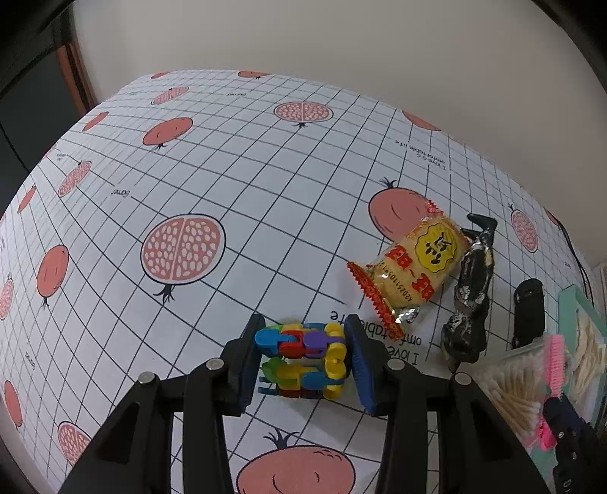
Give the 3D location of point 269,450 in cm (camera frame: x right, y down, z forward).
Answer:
(-1.9, 10.9, 10.2)

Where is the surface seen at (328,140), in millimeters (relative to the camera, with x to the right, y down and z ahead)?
(27, -125, 217)

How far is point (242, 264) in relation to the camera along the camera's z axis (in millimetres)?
152

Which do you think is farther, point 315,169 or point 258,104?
point 258,104

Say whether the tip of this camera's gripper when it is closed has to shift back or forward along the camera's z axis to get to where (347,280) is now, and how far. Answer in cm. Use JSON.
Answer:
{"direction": "forward", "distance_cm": 2.1}

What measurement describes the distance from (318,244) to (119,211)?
7.33 inches

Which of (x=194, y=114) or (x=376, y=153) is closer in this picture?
(x=376, y=153)

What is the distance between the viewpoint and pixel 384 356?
0.08 meters

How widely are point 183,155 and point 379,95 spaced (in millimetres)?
285

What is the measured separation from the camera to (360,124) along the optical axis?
237 mm

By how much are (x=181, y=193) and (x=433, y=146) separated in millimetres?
292

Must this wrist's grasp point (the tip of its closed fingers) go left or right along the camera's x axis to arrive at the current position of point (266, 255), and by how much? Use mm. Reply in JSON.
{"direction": "left", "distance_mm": 24}

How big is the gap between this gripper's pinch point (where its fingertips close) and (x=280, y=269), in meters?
0.04

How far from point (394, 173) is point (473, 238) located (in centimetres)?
9.9

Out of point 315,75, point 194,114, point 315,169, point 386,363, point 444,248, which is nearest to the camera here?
point 386,363

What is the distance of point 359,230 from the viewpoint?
0.17 m

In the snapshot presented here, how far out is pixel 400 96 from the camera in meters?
0.26

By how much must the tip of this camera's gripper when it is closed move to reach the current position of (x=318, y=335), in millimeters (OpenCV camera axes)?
(7, -4, -38)

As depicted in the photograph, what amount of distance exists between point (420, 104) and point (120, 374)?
17.78 inches

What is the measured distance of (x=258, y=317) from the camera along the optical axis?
10.7 cm

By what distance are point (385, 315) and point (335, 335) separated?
5.1 cm

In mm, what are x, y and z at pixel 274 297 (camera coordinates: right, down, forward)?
(-18, 22, 143)

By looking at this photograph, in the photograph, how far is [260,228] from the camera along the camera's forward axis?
16.4 cm

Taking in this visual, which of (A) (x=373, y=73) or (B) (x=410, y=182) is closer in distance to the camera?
(B) (x=410, y=182)

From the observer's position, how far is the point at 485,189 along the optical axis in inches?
8.40

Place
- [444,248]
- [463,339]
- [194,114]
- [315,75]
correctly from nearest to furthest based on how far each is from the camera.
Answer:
[463,339], [444,248], [194,114], [315,75]

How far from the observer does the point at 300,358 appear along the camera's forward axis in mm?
95
